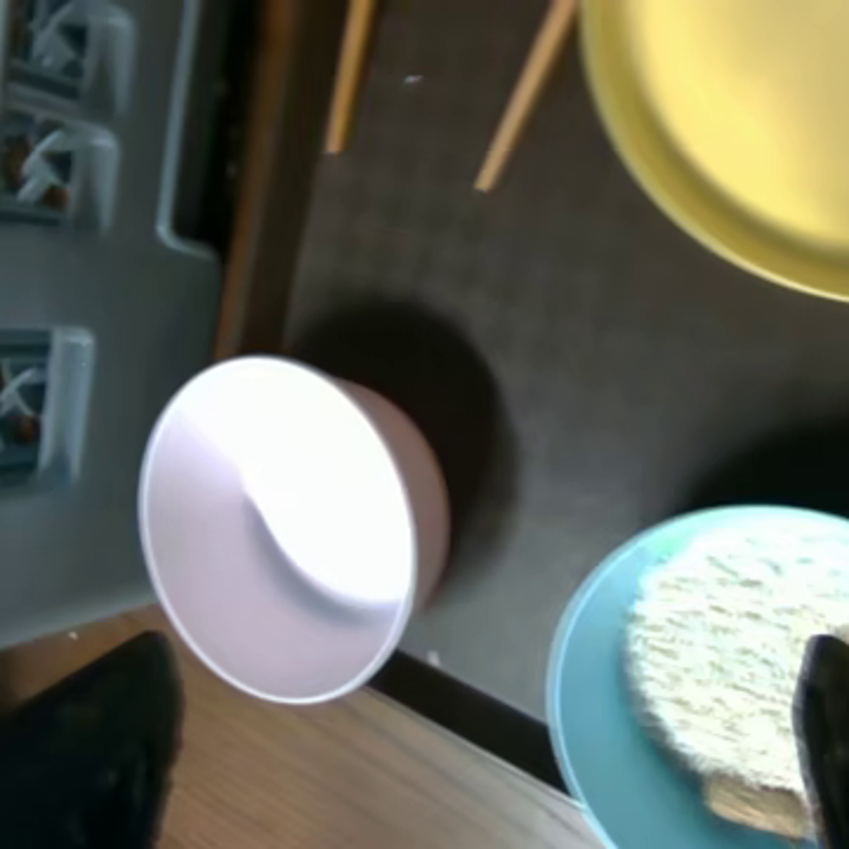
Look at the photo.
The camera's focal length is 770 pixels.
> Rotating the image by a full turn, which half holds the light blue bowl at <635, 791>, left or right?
right
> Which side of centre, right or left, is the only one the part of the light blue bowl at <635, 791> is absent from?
left
